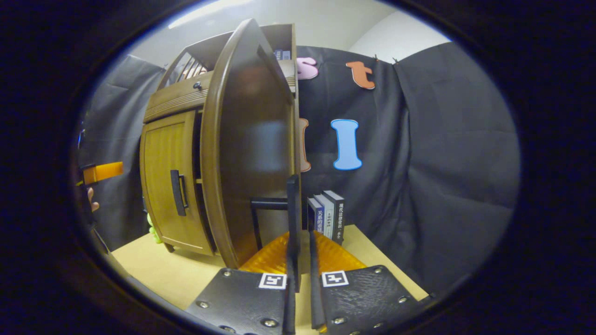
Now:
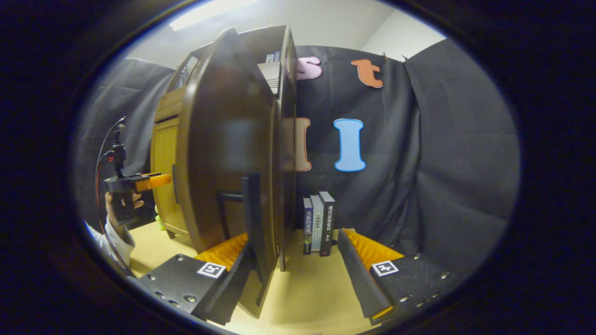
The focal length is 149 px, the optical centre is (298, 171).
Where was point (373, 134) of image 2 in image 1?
[367, 133]
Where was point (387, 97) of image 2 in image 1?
[379, 98]
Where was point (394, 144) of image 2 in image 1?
[387, 142]
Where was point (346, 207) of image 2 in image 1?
[347, 205]
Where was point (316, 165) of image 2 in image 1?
[315, 165]
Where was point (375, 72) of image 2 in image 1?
[368, 74]
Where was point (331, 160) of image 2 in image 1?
[330, 159]
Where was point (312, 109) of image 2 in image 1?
[309, 109]
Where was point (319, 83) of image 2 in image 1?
[316, 83]
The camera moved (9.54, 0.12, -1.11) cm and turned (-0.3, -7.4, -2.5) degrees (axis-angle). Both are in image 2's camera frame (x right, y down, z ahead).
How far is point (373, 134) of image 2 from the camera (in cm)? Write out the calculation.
Match in image 1: (367, 133)
Lens distortion: too large to triangulate
Depth by eye ≈ 72.2 cm
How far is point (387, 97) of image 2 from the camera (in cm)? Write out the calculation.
Match in image 1: (379, 98)
Lens distortion: too large to triangulate
Depth by eye ≈ 69.7 cm
